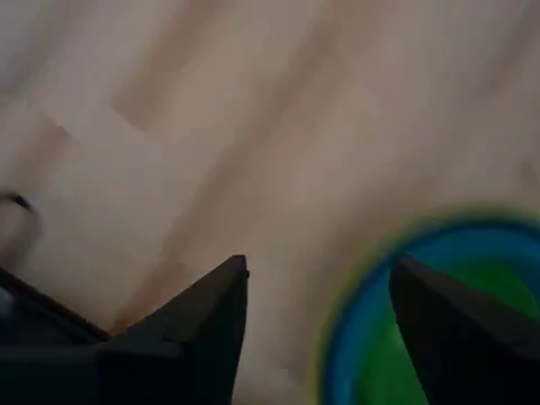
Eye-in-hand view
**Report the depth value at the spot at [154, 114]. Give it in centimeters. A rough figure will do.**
The camera is 26 centimeters from the spot at [154, 114].

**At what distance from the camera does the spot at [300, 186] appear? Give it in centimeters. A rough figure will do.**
Depth: 27 centimeters.

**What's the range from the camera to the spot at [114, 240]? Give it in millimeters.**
Maybe 259 millimeters.

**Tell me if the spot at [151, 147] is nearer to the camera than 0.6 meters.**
Yes.

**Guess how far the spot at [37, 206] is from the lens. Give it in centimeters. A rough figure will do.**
The camera is 25 centimeters from the spot at [37, 206].

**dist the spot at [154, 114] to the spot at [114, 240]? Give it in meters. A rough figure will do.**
0.09 meters

